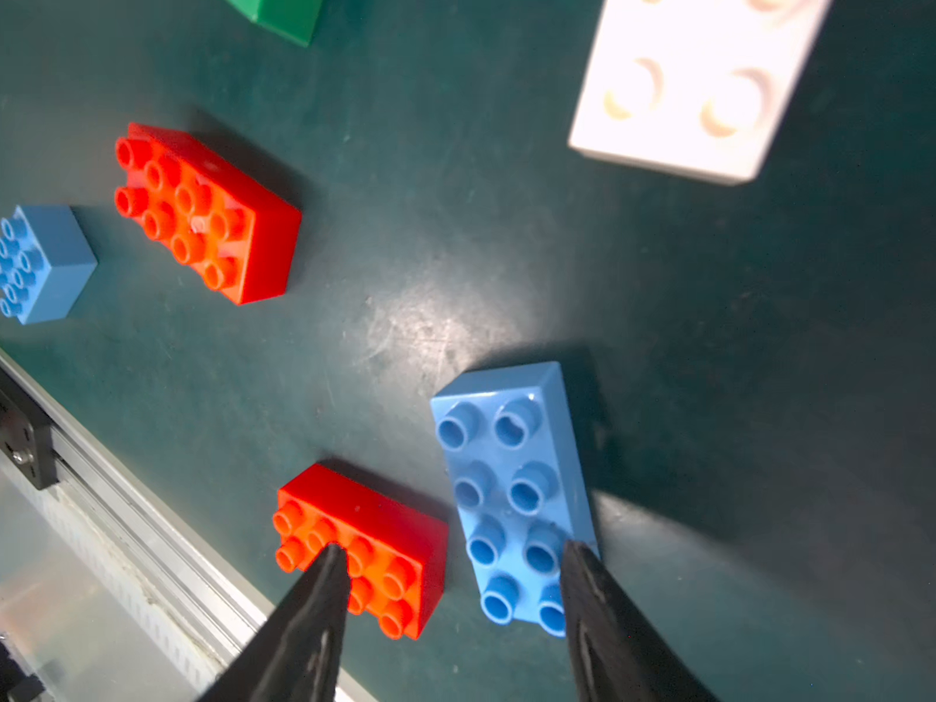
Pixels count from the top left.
[request] Does the gripper overshoot the red brick at (365, 548) with its fingertips when it advances 60mm in its pointing direction? (Y/N)
[reply] Y
[request] In this frame, does nudging the red brick at (365, 548) right put more distance between it and the gripper? (Y/N)
[reply] N
[request] Locate the red brick at (365, 548) first; is the blue brick at (512, 487) on its left or right side in the image?
[reply] right
